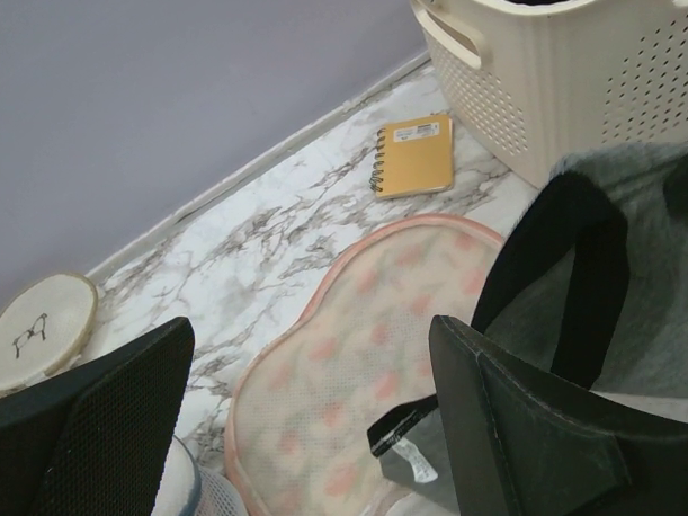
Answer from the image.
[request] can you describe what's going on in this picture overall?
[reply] two dark gripper fingers reach in over a white marble-patterned floor next to a plain greyish-purple wall. there's a scalloped mat with pink edging, a yellow spiral pad, a cream basket with holes and some grey fabric with black straps. a round cream item sits over on the left.
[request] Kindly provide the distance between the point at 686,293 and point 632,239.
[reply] I'd say 1.2 in.
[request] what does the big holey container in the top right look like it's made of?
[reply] it looks like it's made of plastic.
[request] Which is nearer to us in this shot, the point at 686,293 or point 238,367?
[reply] The point at 686,293 is the nearer one.
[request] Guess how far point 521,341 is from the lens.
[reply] Somewhere near 7.2 in.
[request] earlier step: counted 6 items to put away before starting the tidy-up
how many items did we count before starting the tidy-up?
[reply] 6 items
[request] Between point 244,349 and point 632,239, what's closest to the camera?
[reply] Going with point 632,239.
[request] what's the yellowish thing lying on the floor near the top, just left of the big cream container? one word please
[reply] notebook
